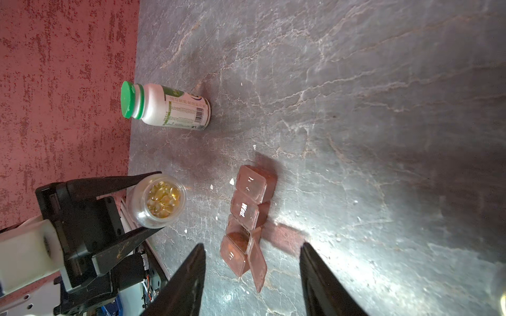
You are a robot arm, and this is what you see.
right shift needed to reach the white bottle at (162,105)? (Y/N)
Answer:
N
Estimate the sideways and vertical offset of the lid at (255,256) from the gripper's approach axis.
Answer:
Right by 0.7 centimeters, down by 7.3 centimeters
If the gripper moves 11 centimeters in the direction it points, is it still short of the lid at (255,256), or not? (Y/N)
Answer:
N
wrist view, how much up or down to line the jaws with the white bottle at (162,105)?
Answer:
Up by 3.7 centimeters
